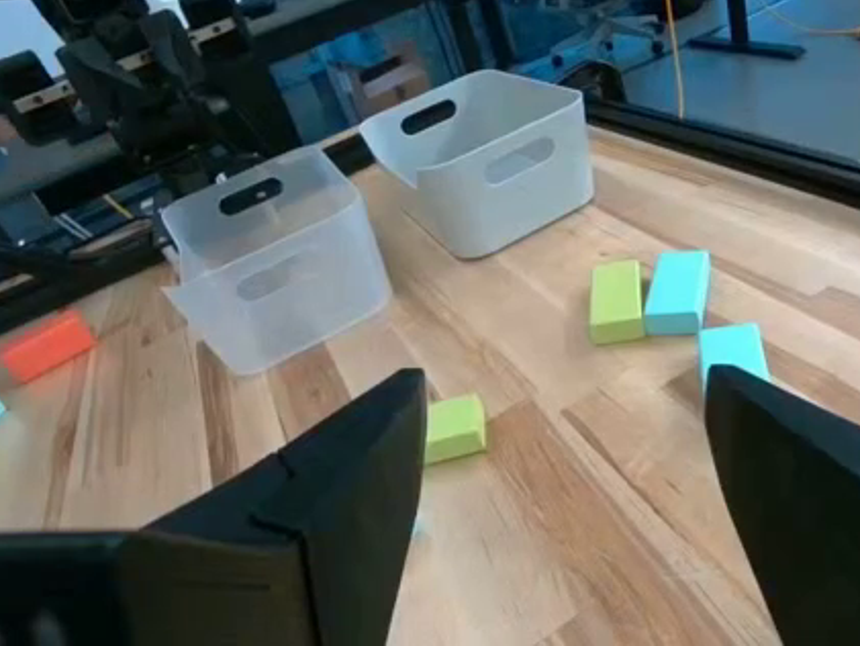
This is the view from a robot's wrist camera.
If the photo is flipped horizontally, on which side of the long green block near (617,281) would the small green cube near (454,418) appear: left or right?
Answer: right
If the long green block near (617,281) were pushed directly toward the centre of the photo, which way would it move in the image, left or right?
Answer: left
Suppose the image is mirrored across its vertical midline. Is the white bin near (282,268) then right or left of centre?
Answer: right
To move the white bin near (282,268) away from the middle of the image, do I slide it right or left?
Answer: left
